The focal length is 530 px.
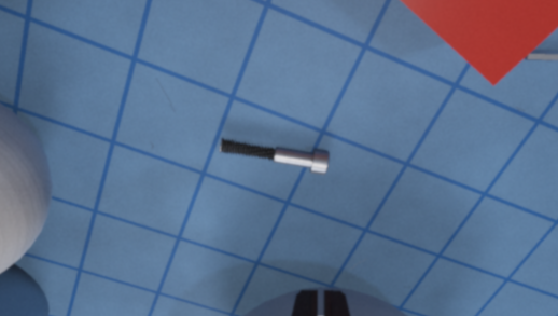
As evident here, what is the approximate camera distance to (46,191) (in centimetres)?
17.9

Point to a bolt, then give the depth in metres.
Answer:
(280, 154), 0.192 metres

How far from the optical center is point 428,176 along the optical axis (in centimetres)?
20.2

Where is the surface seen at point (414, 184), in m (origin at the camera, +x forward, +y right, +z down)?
(0.204, 0.053, 0.011)

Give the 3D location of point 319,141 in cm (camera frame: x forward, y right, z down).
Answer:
(19.7, 1.5, -0.6)

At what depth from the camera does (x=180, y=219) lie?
219mm

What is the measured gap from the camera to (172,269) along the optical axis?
234 millimetres

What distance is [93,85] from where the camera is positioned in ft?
0.626

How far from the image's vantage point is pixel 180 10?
0.175m

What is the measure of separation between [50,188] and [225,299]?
9.6 cm

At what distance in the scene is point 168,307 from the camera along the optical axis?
0.247m

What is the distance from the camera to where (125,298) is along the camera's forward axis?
24.5 centimetres
